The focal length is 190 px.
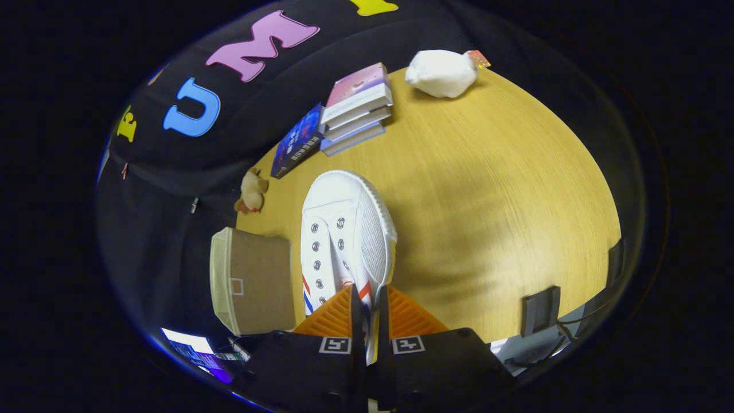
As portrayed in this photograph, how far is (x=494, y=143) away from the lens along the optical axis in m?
0.24

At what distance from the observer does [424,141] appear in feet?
1.05

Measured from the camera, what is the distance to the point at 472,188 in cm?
24.9

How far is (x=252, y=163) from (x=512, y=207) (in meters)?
1.13

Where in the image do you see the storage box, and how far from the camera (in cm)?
(252, 281), 31.4 cm

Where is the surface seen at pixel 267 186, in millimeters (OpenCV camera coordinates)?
(-393, -118, 626)

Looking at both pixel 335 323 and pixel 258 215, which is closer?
pixel 335 323

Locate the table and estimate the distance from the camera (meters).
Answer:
(487,201), 0.230 meters

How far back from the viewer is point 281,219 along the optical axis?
0.51 m

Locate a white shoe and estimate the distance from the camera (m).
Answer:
(344,235), 0.148 m

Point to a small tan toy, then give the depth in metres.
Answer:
[252,191], 0.598 metres

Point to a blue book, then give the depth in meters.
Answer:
[298,142], 0.463 meters

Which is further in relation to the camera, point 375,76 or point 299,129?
point 299,129

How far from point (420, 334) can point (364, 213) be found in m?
0.10

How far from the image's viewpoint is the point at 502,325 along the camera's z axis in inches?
6.37

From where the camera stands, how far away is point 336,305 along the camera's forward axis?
0.347ft

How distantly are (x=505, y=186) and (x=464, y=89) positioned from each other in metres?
0.25

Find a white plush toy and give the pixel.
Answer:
(441,74)

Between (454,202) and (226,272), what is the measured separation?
1.449ft

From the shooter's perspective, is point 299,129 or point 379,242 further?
point 299,129

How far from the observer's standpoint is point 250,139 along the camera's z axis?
2.284ft

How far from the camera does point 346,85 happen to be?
389mm

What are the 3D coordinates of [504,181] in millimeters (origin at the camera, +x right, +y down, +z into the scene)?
(194, -54, 221)
